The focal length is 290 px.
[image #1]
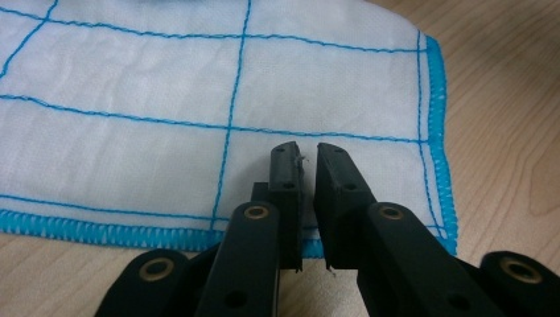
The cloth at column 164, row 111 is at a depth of 12.1 cm.
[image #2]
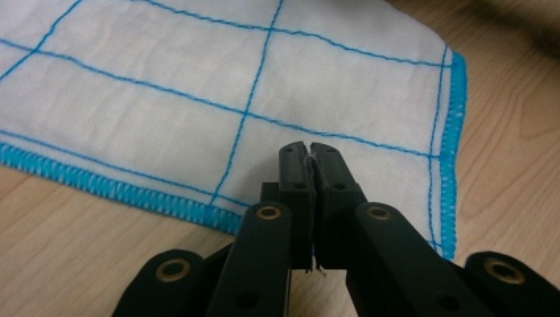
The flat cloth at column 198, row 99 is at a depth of 12.5 cm.
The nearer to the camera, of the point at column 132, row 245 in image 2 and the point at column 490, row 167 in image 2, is the point at column 132, row 245 in image 2.
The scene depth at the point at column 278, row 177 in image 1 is 8.1 cm.
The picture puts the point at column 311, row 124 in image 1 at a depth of 12.6 cm.
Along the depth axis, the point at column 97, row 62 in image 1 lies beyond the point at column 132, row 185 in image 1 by 2.1 cm.
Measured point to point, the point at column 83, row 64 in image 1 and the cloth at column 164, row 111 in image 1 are 4.5 cm apart.
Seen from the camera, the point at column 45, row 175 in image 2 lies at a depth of 10.4 cm.
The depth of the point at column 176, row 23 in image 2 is 14.3 cm.
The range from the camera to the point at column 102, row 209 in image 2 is 10.1 cm.
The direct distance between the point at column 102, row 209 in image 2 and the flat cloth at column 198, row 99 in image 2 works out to 5.7 cm.
